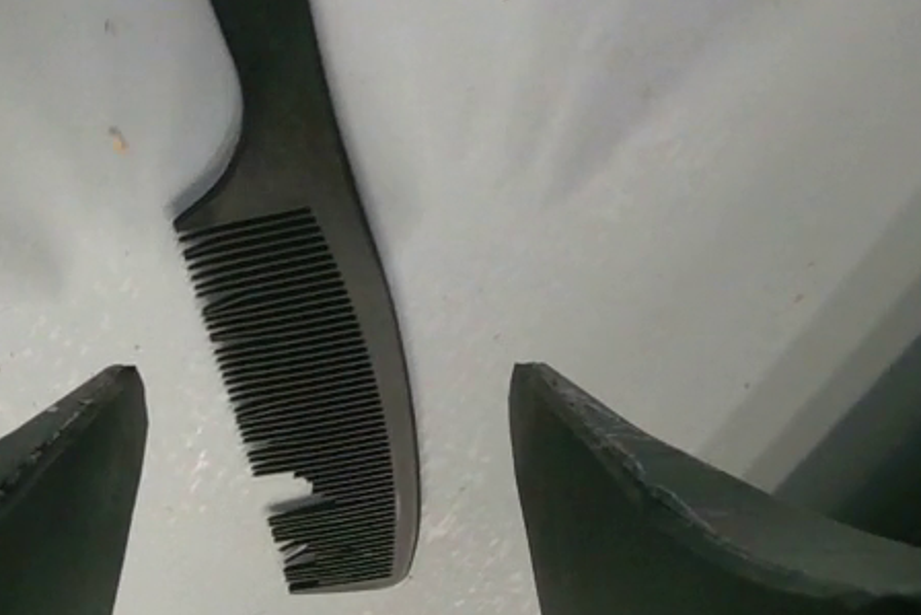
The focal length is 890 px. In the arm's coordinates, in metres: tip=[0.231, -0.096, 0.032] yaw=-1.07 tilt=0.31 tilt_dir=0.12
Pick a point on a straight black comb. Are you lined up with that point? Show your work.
Straight black comb: at (280, 254)
Going straight down, the gripper lands at: (309, 304)
Error right in the picture: about -0.005 m
Error up in the picture: about 0.011 m
Picture right, in the arm's axes = (cos(yaw), sin(yaw)) = (cos(-1.07), sin(-1.07)) = (0.480, -0.877)
Picture up, in the arm's axes = (-sin(yaw), cos(yaw)) = (0.877, 0.480)
Move = error right * picture right + error up * picture up = -0.005 * (0.480, -0.877) + 0.011 * (0.877, 0.480) = (0.007, 0.010) m
New position = tip + move = (0.231, -0.096) + (0.007, 0.010) = (0.238, -0.086) m
Length of the move = sqrt(0.007^2 + 0.010^2) = 0.012 m
Lined up (within 0.02 m)? 0.012 < 0.02, so yes
